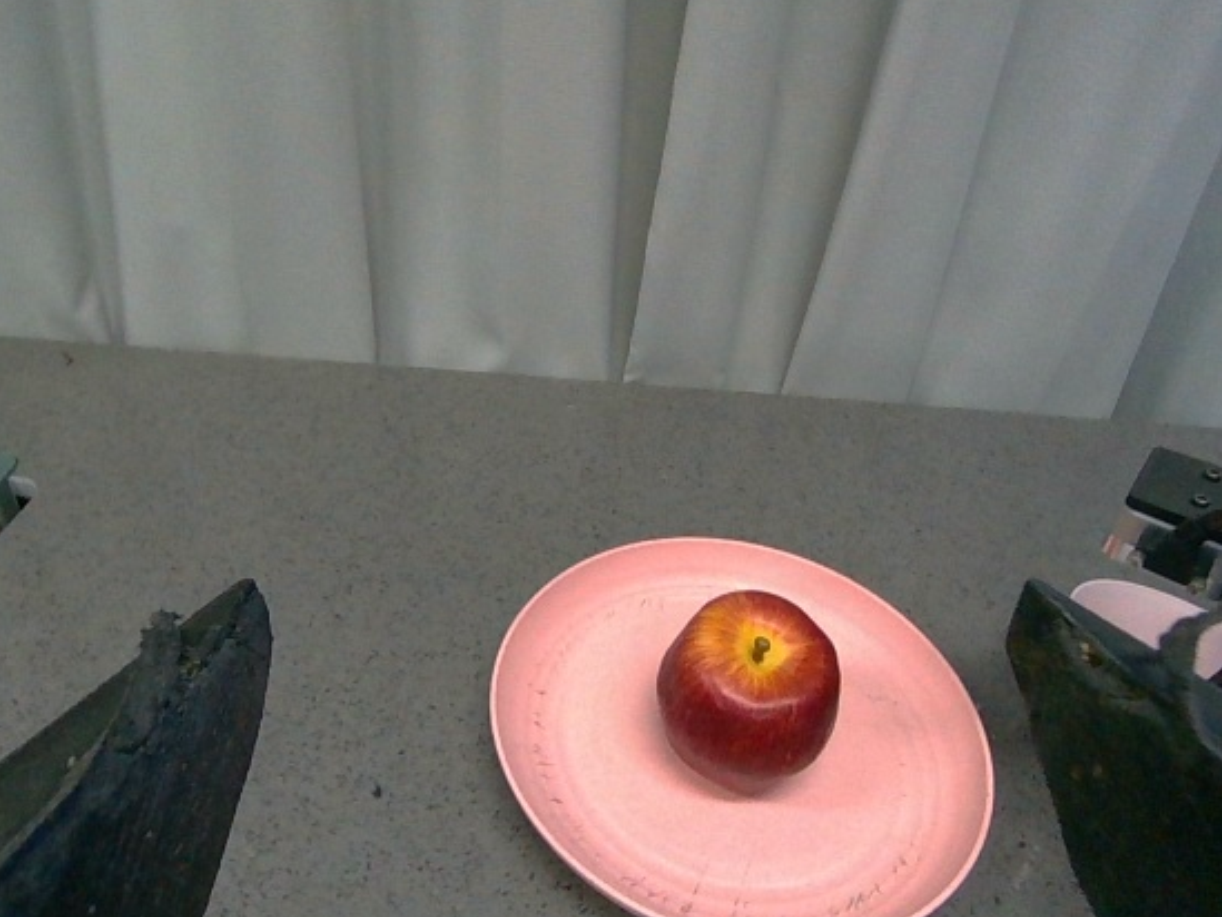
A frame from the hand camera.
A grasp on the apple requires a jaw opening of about 82 mm.
